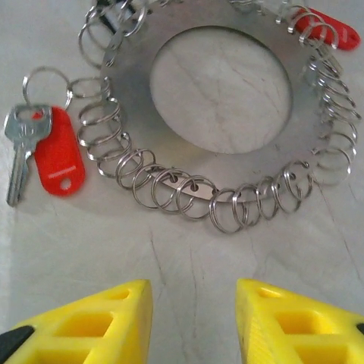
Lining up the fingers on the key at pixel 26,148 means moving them 0.083 meters left and 0.022 meters up.
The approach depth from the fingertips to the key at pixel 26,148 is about 0.073 meters.
